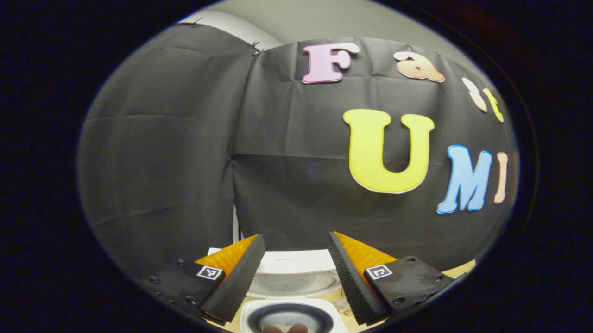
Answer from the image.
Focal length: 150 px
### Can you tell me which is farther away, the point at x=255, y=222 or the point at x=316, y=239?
point at x=255, y=222

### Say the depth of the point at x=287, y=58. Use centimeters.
61.9

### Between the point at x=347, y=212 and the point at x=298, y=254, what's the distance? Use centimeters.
36.1

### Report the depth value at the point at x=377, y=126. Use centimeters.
45.3

